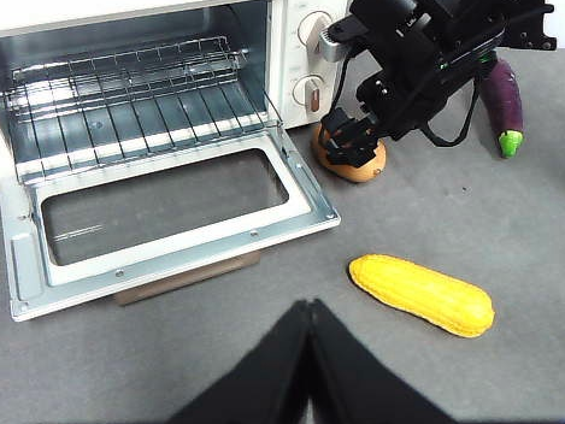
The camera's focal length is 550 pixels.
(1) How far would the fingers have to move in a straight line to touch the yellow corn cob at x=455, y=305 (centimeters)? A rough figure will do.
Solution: approx 38 centimeters
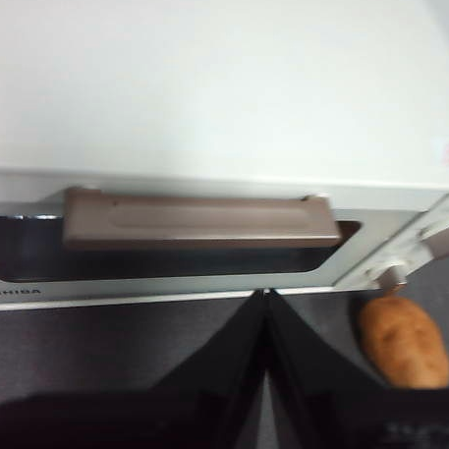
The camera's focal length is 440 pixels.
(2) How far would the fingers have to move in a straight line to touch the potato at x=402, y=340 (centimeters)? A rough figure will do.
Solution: approx 29 centimeters
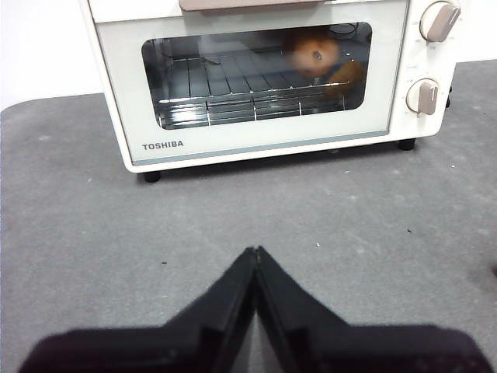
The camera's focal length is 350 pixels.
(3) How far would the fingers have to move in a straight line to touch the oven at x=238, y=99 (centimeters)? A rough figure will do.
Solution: approx 26 centimeters
